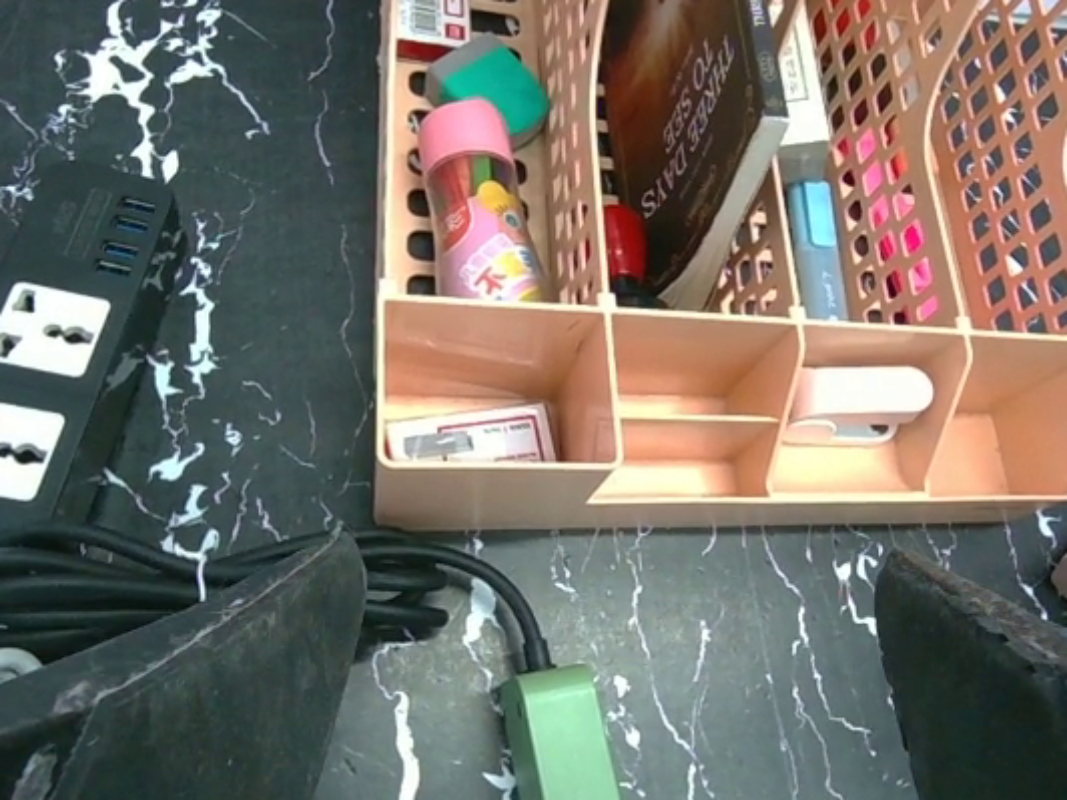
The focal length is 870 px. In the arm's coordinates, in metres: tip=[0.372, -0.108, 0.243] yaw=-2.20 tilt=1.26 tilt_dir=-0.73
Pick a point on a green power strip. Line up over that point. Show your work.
Green power strip: at (550, 702)
Spot straight below the gripper: (461, 699)
Offset right in the picture ≈ 0.027 m
Offset up in the picture ≈ -0.005 m
Picture right, in the arm's axes = (cos(yaw), sin(yaw)) = (cos(-2.20), sin(-2.20)) = (-0.589, -0.808)
Picture up, in the arm's axes = (-sin(yaw), cos(yaw)) = (0.808, -0.589)
Move = offset right × picture right + offset up × picture up = 0.027 × (-0.589, -0.808) + (-0.005) × (0.808, -0.589) = (-0.020, -0.019) m
Goal = tip + move = (0.372, -0.108) + (-0.020, -0.019) = (0.352, -0.127) m
Length of the move = √((-0.020)² + (-0.019)²) = 0.028 m
Lined up to begin with (within 0.02 m)? 0.028 ≥ 0.02, so no
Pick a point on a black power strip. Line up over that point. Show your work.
Black power strip: at (25, 422)
Spot straight below the gripper: (461, 699)
Offset right in the picture ≈ -0.163 m
Offset up in the picture ≈ 0.085 m
Picture right, in the arm's axes = (cos(yaw), sin(yaw)) = (cos(-2.20), sin(-2.20)) = (-0.589, -0.808)
Picture up, in the arm's axes = (-sin(yaw), cos(yaw)) = (0.808, -0.589)
Move = offset right × picture right + offset up × picture up = -0.163 × (-0.589, -0.808) + 0.085 × (0.808, -0.589) = (0.165, 0.082) m
Goal = tip + move = (0.372, -0.108) + (0.165, 0.082) = (0.537, -0.026) m
Length of the move = √(0.165² + 0.082²) = 0.184 m
Lined up to begin with (within 0.02 m)? 0.184 ≥ 0.02, so no
